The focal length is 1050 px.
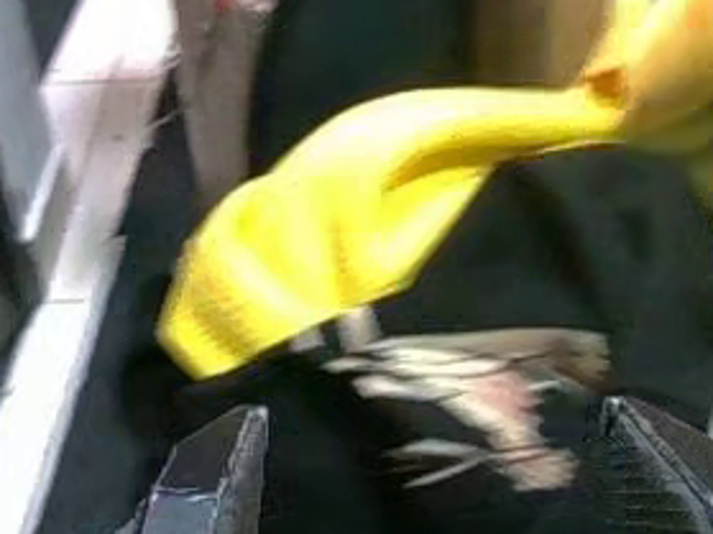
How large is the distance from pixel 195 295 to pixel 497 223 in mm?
67

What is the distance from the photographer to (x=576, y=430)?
0.573 ft

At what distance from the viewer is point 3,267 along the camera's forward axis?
3.412 feet

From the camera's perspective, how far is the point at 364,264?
0.671ft

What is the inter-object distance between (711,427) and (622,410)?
0.087 metres

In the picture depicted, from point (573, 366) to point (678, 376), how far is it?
0.018 m

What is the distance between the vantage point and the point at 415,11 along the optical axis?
0.398m

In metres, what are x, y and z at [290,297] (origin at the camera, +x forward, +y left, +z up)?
(0.206, 0.013, -0.006)

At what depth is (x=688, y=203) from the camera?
21.2 cm

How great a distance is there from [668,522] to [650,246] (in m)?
0.116

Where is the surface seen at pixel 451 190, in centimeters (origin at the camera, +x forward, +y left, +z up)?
(21.5, -1.9, 1.6)

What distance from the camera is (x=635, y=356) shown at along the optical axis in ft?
0.601

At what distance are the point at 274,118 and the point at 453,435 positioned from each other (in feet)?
0.878

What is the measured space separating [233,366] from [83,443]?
76.9 cm

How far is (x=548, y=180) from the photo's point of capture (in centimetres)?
20.5

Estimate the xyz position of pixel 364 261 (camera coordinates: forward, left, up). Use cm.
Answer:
(20.5, -0.2, 0.1)

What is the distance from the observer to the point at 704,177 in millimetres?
248

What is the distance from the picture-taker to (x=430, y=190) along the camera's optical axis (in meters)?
0.215
